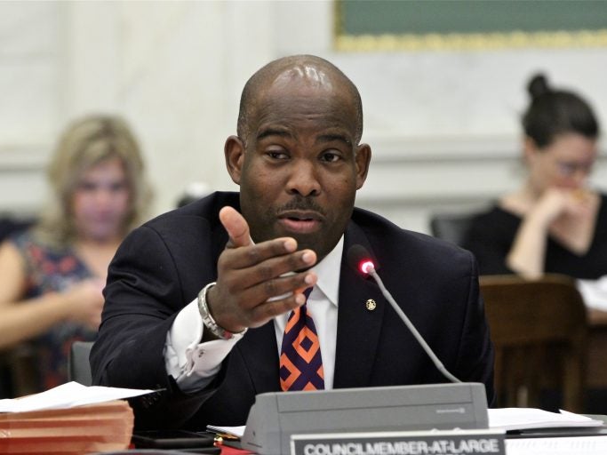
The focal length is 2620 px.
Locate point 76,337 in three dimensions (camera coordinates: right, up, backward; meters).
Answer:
(-0.80, -0.39, -9.21)

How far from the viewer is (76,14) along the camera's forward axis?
38.3ft

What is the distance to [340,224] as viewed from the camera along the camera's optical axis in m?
4.98

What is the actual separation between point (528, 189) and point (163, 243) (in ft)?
19.1

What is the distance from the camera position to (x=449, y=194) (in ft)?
39.9

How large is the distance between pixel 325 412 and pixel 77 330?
5.51m

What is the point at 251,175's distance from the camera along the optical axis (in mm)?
4848

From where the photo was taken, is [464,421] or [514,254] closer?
[464,421]

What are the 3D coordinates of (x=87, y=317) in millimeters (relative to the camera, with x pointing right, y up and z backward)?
(-738, -308, -8956)

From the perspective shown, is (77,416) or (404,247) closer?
(77,416)

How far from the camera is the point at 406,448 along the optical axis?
3.57m

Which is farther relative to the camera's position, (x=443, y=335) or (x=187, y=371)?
(x=443, y=335)

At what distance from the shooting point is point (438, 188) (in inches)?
480

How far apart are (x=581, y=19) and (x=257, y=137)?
25.5ft

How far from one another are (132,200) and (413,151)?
2.66 meters

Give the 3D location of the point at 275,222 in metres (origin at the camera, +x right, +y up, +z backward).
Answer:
(-0.05, 0.01, -4.81)

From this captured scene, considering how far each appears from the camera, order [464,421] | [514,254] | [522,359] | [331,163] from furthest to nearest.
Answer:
[514,254] → [522,359] → [331,163] → [464,421]

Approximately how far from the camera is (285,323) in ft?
16.5

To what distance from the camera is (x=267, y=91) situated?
485 cm

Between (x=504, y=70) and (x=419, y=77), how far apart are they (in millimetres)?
406

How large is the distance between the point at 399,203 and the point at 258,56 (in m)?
1.02

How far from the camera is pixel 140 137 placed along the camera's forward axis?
11.7 metres

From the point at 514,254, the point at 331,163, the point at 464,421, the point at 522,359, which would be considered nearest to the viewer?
the point at 464,421
